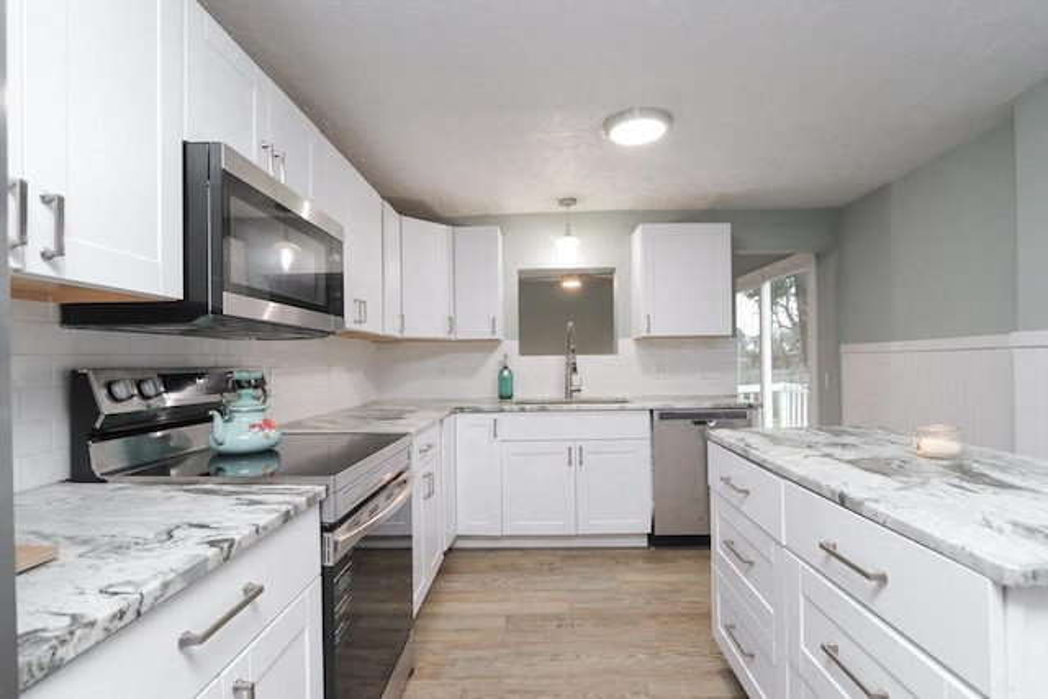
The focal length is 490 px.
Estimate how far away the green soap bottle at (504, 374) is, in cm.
357.2
